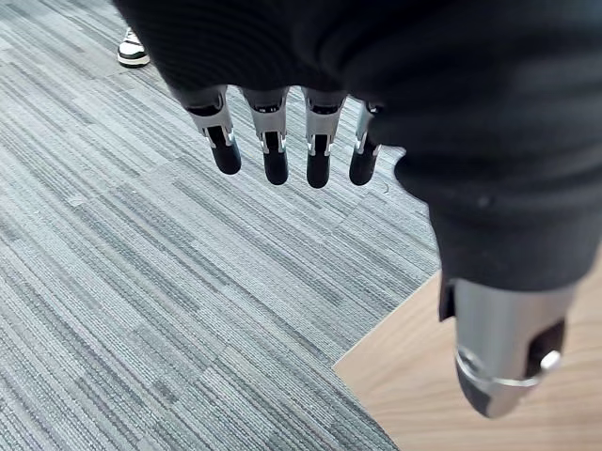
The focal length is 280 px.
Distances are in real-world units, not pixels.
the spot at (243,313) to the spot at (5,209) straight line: 55 cm
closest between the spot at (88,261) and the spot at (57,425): the spot at (57,425)
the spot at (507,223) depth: 5 cm
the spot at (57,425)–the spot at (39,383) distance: 7 cm
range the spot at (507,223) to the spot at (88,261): 70 cm
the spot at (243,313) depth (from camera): 57 cm
